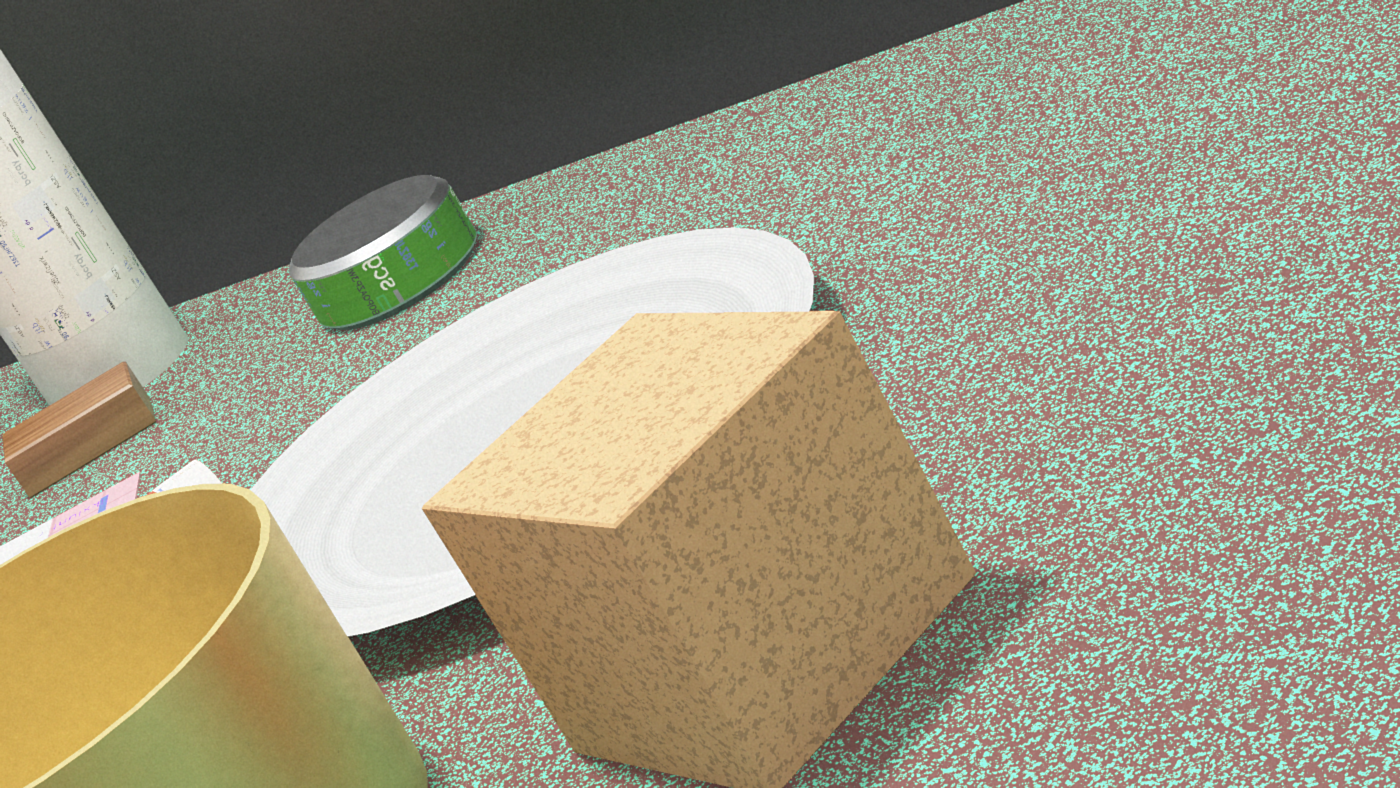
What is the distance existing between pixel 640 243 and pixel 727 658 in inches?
14.89

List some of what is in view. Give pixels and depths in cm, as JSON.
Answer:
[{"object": "box", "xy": [706, 543], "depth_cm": 61.5}, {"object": "block", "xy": [77, 429], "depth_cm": 112.6}]

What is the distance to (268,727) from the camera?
2.142 feet

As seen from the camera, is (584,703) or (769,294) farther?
(769,294)

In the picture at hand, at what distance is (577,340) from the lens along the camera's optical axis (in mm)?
955

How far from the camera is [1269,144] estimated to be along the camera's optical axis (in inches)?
32.42

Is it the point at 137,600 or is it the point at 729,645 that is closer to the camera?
the point at 729,645

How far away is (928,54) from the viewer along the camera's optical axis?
1.063 m

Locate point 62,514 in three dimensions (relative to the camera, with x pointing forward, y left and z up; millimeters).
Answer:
(1086, 285, -54)

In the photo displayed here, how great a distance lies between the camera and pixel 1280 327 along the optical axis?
2.345 ft

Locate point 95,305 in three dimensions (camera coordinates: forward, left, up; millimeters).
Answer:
(1176, 293, 43)

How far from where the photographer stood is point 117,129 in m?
1.358

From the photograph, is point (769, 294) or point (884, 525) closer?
point (884, 525)

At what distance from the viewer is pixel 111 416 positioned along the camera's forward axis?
3.703 ft

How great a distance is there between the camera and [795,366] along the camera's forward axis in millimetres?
633

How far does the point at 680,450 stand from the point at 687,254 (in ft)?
1.117

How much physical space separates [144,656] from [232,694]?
0.150 metres

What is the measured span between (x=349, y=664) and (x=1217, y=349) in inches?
10.68
